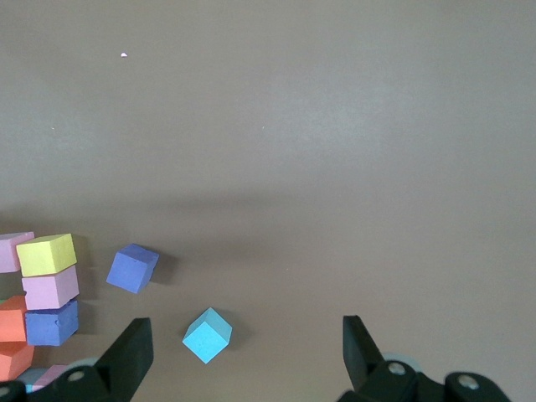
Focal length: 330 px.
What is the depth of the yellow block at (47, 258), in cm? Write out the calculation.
True span ≈ 6.5 cm
Endpoints: (43, 237), (50, 273)
Span in the image = √((50 − 43)² + (273 − 237)²) = 37 px
Depth = focal length × true span ÷ span in the image = 330 × 6.5 ÷ 37 = 58.0 cm
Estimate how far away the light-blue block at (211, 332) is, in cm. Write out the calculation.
True span ≈ 7.7 cm
Endpoints: (192, 351), (224, 320)
Span in the image = √((224 − 192)² + (351 − 320)²) = 45 px
Depth = focal length × true span ÷ span in the image = 330 × 7.7 ÷ 45 = 56.5 cm
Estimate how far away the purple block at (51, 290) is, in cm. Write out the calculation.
True span ≈ 6.2 cm
Endpoints: (48, 275), (56, 308)
Span in the image = √((56 − 48)² + (308 − 275)²) = 34 px
Depth = focal length × true span ÷ span in the image = 330 × 6.2 ÷ 34 = 60.2 cm
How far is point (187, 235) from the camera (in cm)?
61.0
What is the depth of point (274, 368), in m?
0.65
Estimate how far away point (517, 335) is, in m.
0.62
